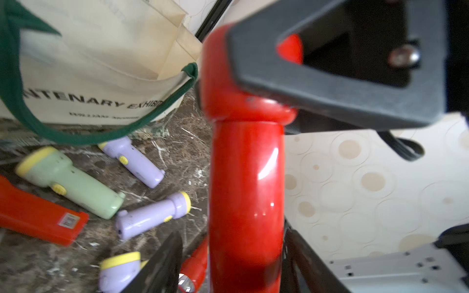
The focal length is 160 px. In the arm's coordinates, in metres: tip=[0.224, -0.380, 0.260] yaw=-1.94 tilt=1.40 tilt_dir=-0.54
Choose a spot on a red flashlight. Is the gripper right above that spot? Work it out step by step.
Red flashlight: at (246, 190)
Spot straight below the gripper: below the picture
Offset right in the picture ≈ -0.027 m
Offset up in the picture ≈ -0.001 m
Picture right, in the arm's axes = (cos(yaw), sin(yaw)) = (cos(-1.94), sin(-1.94)) = (-0.361, -0.933)
Picture up, in the arm's axes = (-sin(yaw), cos(yaw)) = (0.933, -0.361)
Move = offset right × picture right + offset up × picture up = -0.027 × (-0.361, -0.933) + (-0.001) × (0.933, -0.361) = (0.009, 0.026) m
New position = tip + move = (0.224, -0.380) + (0.009, 0.026) = (0.233, -0.354) m
Distance to move = √(0.009² + 0.026²) = 0.028 m
Lined up (within 0.02 m)? 0.028 ≥ 0.02, so no
